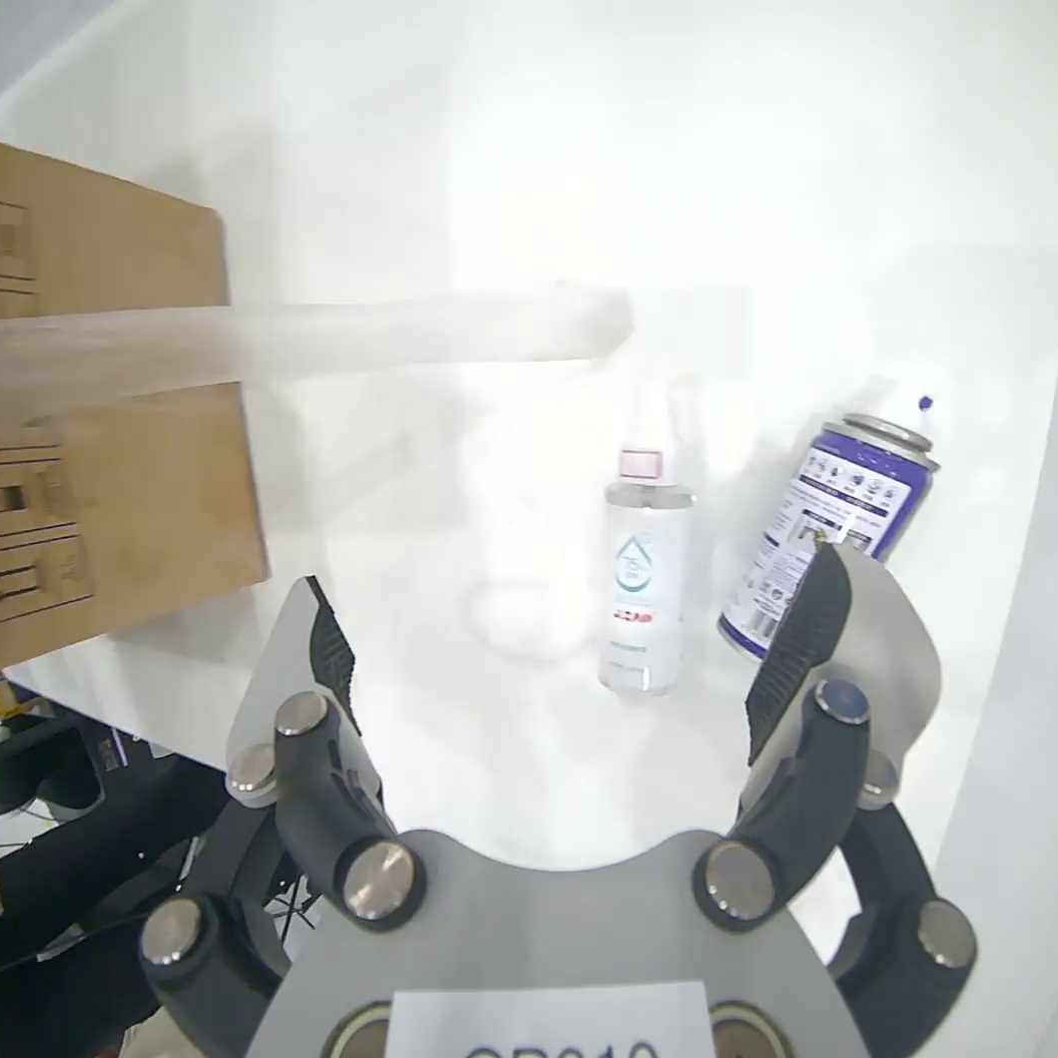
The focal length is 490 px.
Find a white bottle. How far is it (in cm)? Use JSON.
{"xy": [648, 505], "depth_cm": 20.0}
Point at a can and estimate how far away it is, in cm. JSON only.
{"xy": [862, 483], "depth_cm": 16.2}
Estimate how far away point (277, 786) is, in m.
0.07
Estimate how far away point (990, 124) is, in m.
0.16
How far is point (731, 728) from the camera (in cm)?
25.1
